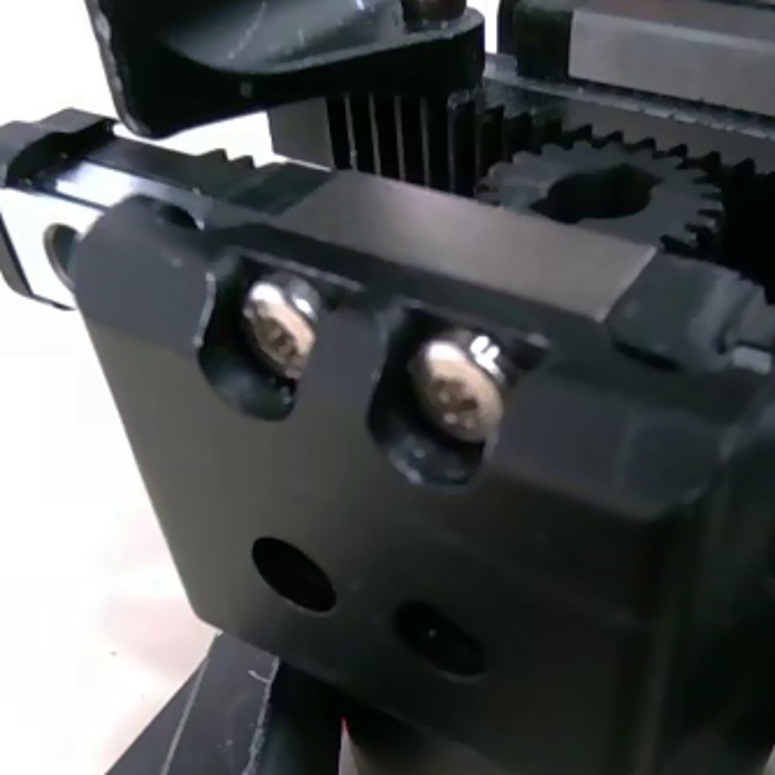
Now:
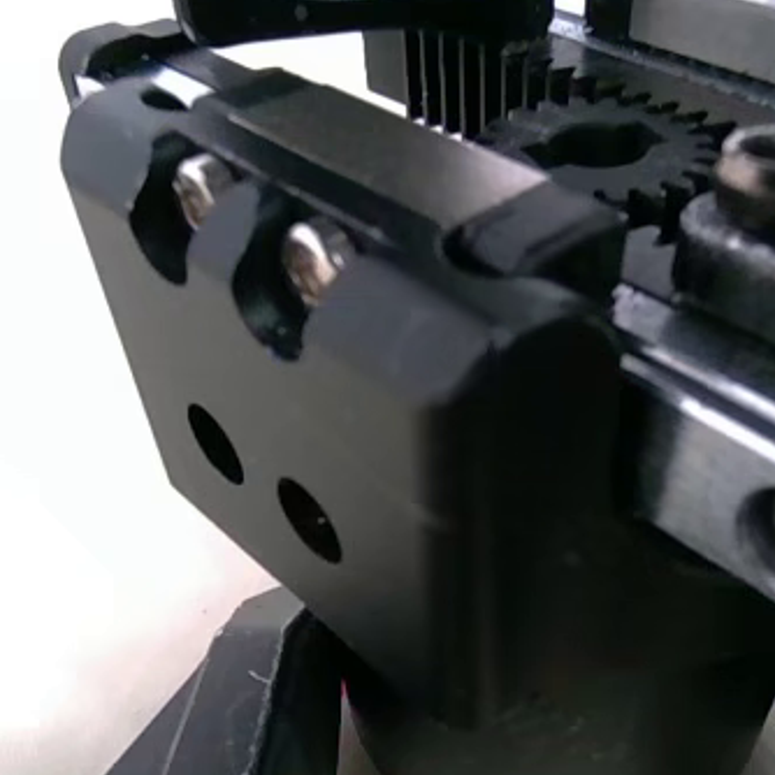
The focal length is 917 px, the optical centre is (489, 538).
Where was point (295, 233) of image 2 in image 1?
[431, 350]
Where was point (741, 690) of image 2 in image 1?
on the gripper
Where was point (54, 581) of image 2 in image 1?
[33, 745]
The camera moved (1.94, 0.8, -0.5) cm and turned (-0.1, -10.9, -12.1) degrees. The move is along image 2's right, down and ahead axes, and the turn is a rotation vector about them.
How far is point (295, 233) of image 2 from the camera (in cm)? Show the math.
Match in image 1: (431, 350)
Lens distortion: small
Without the rotation = (431, 350) rotated by (0.1, 10.9, 12.1) degrees = (646, 357)
Parallax in x = 646 - 295 = 351 px
Pixels from centre = 646 - 489 = 157 px
Depth = (focal length * move right - pixels from centre * move ahead) / parallax = (917 * 1.94 - 157 * (-0.5)) / 351 = (1778.98 - (-78.5)) / 351 = 1857.48 / 351 = 5.3 cm
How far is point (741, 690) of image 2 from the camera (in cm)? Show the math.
Match in image 1: it moves with the camera, so can't triangulate
Depth by eye ~ 7.1 cm
